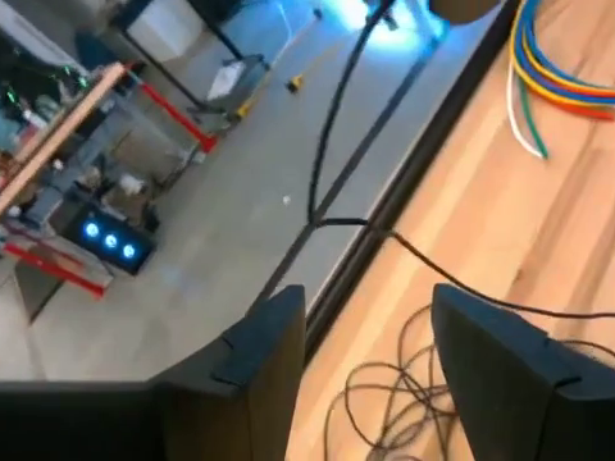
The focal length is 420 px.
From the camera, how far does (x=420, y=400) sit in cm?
31.8

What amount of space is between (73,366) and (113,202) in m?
1.296

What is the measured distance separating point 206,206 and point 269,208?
1.995ft

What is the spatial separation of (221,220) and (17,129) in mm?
1482

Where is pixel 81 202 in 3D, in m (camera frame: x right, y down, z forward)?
(-1.340, -0.163, 2.527)

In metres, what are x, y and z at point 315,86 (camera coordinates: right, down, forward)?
(0.056, -0.912, 2.629)

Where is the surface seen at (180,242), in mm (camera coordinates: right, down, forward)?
(-759, 74, 2523)

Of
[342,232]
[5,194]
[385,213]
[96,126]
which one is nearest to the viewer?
[385,213]

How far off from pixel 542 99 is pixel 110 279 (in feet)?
9.294

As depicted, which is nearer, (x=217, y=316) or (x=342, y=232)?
(x=342, y=232)

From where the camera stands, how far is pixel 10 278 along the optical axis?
393.9 cm

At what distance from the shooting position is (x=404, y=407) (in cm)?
32.3

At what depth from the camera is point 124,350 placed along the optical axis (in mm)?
2170

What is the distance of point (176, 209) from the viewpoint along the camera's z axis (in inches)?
111.08

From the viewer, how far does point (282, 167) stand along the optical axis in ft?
7.612

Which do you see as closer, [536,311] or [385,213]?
[536,311]

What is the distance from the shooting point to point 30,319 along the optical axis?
3.152 metres

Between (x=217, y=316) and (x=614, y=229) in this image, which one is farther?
(x=217, y=316)

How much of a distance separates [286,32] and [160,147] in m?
1.402

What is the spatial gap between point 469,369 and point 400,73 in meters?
2.275

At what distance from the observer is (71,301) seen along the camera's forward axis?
290.0 cm

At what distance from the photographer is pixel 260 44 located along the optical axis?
3.653 meters

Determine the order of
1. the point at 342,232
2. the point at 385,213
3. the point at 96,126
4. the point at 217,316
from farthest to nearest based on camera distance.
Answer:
the point at 96,126 → the point at 217,316 → the point at 342,232 → the point at 385,213
